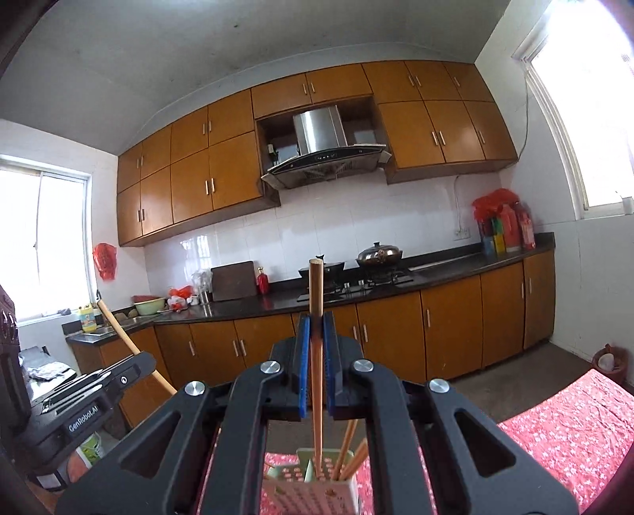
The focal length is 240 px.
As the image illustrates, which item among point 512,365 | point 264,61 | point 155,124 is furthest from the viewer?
point 155,124

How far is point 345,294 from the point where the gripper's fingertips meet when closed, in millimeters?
1296

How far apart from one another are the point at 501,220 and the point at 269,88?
2.062 m

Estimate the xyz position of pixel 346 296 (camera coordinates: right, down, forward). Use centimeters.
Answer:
(17.0, 22.3, 138.6)

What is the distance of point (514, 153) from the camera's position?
1.341 meters

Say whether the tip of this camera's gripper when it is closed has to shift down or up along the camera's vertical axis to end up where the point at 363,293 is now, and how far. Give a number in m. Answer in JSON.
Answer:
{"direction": "down", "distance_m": 0.167}

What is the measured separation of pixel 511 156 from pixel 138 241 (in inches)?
132.07

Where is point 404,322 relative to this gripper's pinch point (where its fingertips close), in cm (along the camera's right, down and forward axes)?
(50.5, 33.6, 118.5)

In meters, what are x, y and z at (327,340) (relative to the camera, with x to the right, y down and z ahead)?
(0.005, 0.034, 0.095)

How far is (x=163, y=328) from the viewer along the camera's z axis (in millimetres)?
1538

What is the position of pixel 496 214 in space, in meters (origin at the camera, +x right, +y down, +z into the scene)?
(1.398, -0.335, 1.509)

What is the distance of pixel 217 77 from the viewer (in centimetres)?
166.6

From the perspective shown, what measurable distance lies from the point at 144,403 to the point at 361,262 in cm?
186.9

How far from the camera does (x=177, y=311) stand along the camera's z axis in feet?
5.930

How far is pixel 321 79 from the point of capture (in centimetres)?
152.5

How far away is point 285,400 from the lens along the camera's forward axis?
0.067 meters

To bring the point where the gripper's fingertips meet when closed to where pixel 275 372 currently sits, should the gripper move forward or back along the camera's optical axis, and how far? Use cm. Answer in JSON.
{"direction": "back", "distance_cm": 5.3}

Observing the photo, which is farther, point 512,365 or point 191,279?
point 191,279

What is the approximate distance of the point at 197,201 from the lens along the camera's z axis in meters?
1.680

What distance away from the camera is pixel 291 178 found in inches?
67.38

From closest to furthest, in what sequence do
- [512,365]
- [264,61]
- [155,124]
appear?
[512,365] < [264,61] < [155,124]

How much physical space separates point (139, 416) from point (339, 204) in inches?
88.34

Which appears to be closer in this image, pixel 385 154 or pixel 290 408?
pixel 290 408

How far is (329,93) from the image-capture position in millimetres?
1523

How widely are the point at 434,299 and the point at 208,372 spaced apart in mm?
1586

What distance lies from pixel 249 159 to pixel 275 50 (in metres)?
1.082
